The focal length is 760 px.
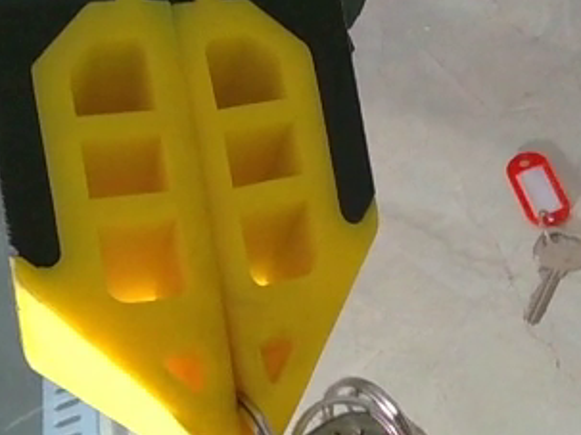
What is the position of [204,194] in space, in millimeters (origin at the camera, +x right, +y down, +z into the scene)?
(-11, -3, 98)

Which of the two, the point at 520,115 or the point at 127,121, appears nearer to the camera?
the point at 127,121

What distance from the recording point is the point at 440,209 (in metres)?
0.425

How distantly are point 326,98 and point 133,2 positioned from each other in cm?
2.9

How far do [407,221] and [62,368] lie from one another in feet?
1.123

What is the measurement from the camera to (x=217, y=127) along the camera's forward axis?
9.9 centimetres

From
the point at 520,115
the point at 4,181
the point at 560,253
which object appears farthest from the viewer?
the point at 520,115

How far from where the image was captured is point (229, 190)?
3.87 inches

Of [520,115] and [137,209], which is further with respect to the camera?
[520,115]

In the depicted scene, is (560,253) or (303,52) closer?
(303,52)

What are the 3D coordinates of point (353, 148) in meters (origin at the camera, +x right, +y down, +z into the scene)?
(0.009, -0.010, 0.106)

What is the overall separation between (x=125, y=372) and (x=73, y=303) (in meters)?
0.011

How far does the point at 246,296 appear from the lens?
0.321ft

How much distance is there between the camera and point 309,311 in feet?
0.334

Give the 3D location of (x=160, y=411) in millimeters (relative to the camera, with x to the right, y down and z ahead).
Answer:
(-16, 24, 94)

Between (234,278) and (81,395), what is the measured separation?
0.029 m

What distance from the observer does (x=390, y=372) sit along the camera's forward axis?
15.28 inches

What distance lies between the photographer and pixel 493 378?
0.368 m

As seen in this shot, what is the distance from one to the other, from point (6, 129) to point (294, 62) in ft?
0.129

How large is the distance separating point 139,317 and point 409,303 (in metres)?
0.323

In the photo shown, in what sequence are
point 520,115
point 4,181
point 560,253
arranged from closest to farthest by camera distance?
point 4,181
point 560,253
point 520,115

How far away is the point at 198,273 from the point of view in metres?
0.096

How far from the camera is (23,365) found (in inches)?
18.95
